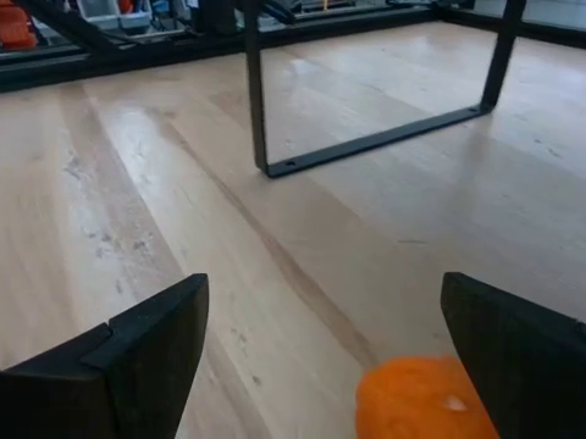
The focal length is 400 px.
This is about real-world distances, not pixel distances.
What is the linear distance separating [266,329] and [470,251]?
0.104 m

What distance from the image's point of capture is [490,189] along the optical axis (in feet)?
0.760

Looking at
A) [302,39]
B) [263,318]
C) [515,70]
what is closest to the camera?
[263,318]

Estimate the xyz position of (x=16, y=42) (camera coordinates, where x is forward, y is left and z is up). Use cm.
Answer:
(194.6, 139.4, 89.5)

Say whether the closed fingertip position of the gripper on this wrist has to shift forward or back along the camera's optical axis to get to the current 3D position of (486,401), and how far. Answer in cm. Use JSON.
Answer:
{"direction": "back", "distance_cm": 2.1}

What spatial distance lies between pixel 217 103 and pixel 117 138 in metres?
0.096

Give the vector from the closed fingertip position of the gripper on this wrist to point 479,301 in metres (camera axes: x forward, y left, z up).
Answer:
(-0.020, -0.033, 0.001)

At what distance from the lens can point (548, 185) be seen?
0.234m

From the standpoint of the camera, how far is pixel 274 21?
516 millimetres

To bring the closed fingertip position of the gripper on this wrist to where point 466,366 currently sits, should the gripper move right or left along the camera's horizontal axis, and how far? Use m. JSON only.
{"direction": "right", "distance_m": 0.033}

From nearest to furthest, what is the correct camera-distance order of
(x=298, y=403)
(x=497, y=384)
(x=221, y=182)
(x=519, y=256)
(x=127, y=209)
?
(x=497, y=384)
(x=298, y=403)
(x=519, y=256)
(x=127, y=209)
(x=221, y=182)

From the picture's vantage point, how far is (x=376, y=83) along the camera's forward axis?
15.30 inches

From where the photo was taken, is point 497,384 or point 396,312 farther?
point 396,312

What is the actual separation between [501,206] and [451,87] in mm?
204

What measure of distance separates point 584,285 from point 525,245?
0.097 ft

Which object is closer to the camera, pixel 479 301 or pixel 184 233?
pixel 479 301

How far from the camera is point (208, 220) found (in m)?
0.210

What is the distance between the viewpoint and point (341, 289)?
0.168 metres

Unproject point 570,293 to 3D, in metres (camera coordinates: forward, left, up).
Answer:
(0.165, -0.116, -0.031)

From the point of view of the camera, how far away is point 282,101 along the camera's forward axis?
352mm

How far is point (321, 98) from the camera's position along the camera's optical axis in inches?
14.15

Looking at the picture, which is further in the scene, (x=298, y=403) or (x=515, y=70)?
(x=515, y=70)

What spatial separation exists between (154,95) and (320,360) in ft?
1.047

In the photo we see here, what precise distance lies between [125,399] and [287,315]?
0.323 ft

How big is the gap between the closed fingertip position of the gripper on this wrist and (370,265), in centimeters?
7.6

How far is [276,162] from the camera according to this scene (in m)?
0.253

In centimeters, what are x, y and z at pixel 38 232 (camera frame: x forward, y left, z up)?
(20.2, 13.3, -0.7)
